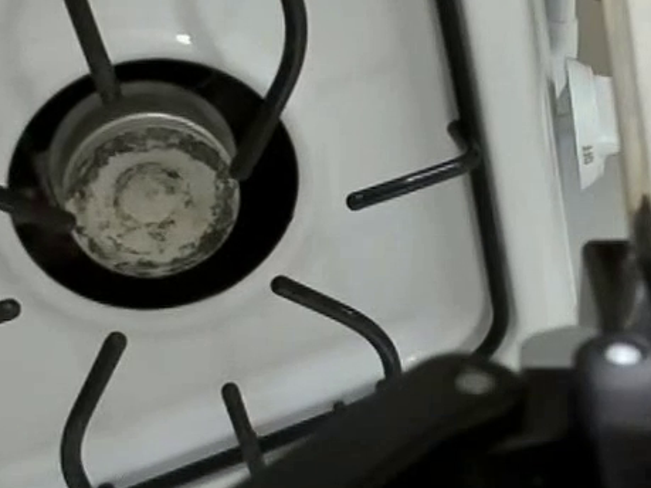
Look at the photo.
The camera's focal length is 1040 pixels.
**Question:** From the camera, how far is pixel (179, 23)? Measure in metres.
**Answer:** 0.361 metres

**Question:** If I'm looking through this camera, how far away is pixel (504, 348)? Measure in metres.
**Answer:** 0.442 metres

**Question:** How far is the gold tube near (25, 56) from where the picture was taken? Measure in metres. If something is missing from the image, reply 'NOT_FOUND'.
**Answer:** NOT_FOUND

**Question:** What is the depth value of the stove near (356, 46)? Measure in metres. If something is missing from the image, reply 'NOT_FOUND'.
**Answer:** 0.370 metres

